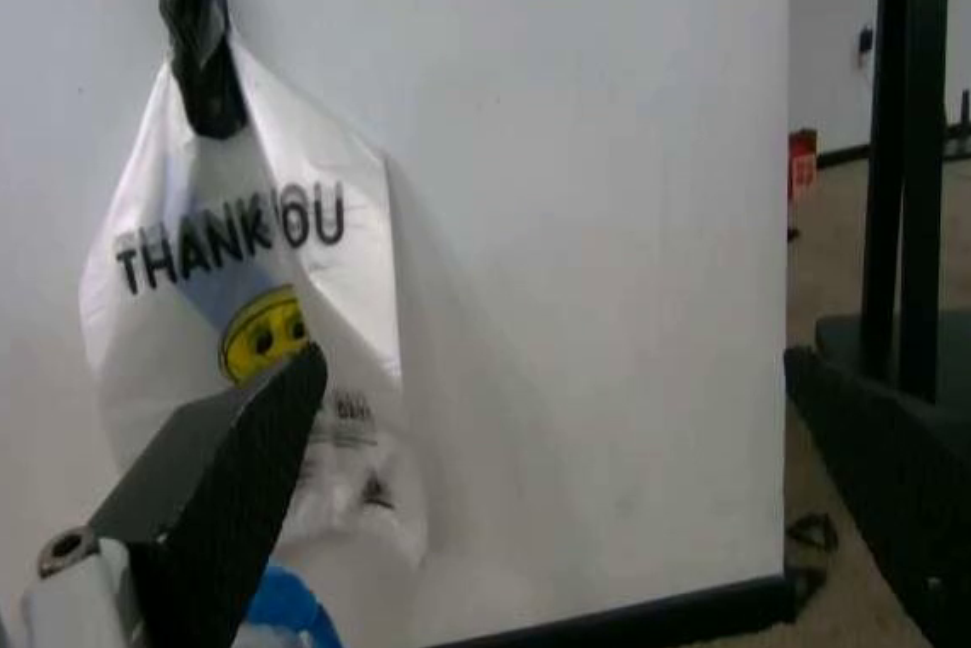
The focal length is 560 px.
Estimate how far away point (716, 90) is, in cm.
50.1
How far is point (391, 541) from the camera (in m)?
0.525
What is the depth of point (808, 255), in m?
1.943
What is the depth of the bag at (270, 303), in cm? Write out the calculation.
True size ≈ 28.4 cm
Opposite edges: (81, 325), (396, 289)
Size in the image = sqrt((396 - 81)^2 + (325 - 289)^2) = 317 px
Distance = focal length * true size / size in the image = 560 * 28.4 / 317 = 50.2 cm
